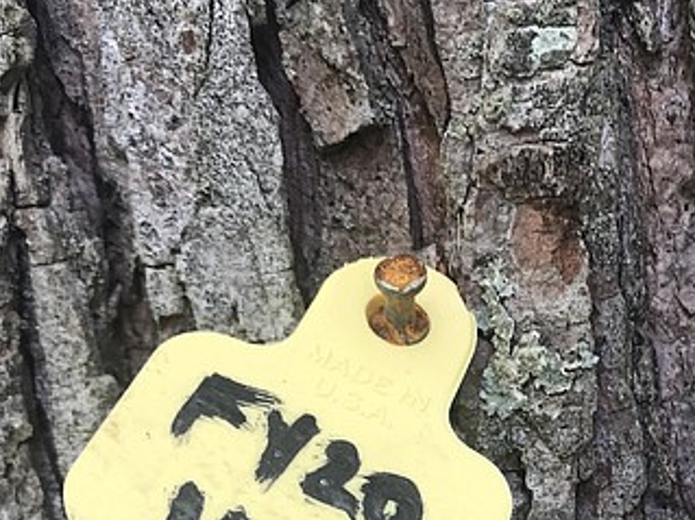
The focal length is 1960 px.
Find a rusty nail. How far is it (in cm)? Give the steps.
Position in the image: (399, 301)
Edges: (399, 344), (401, 253)
Size in the image = √((401 - 399)² + (344 - 253)²) = 91 px
Physical size ≈ 1.3 cm
Depth = focal length × physical size / size in the image = 1960 × 1.3 / 91 = 28.0 cm
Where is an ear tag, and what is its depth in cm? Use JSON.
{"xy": [301, 492], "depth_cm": 27.6}
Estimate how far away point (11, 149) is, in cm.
29.5
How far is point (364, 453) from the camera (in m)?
0.28
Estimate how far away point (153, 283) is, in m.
0.30
